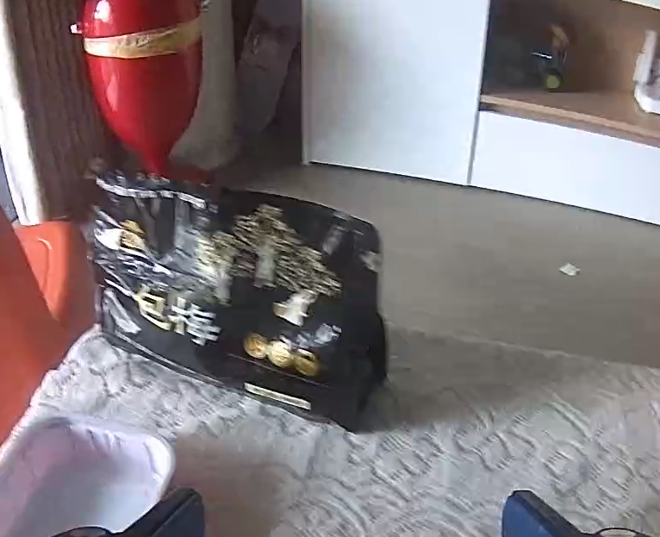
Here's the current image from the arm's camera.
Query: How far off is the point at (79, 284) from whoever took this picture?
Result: approximately 809 millimetres
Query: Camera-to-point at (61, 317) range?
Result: approximately 723 millimetres
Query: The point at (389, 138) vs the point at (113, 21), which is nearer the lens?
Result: the point at (113, 21)
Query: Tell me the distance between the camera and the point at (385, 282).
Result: approximately 1327 millimetres
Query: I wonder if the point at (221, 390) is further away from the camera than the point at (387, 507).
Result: yes
